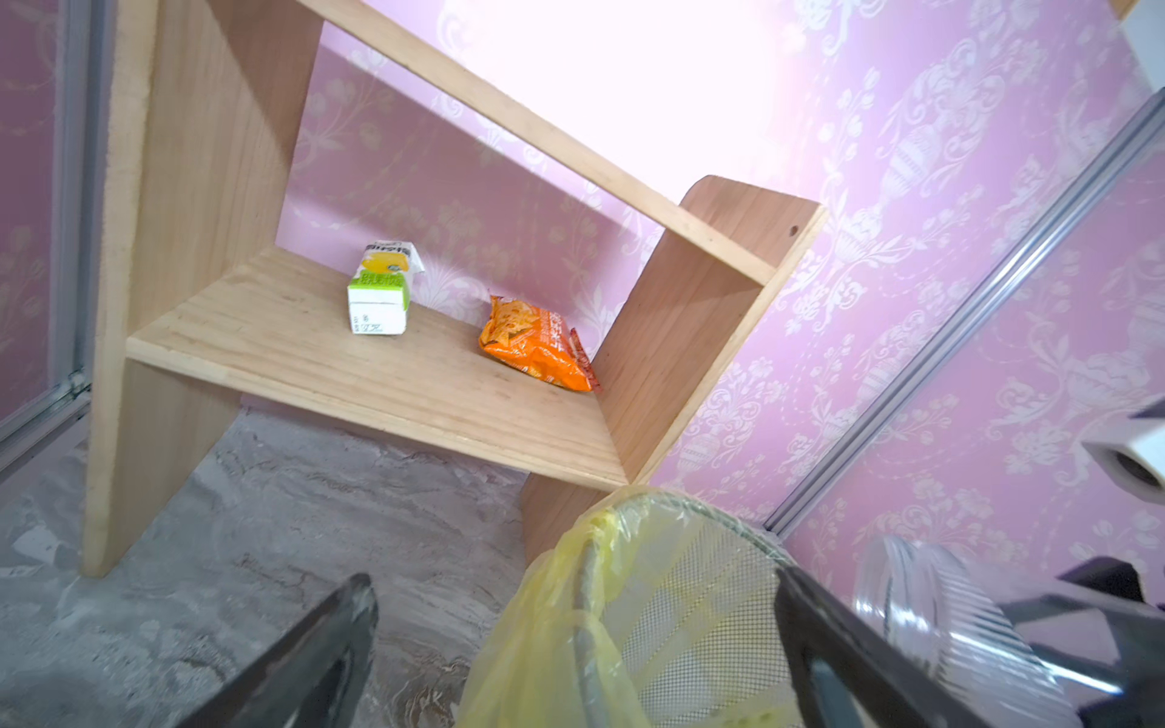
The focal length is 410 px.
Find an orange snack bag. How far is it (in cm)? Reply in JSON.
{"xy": [523, 337], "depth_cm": 43.1}
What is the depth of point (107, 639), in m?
0.294
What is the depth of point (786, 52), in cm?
50.4
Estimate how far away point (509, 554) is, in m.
0.526
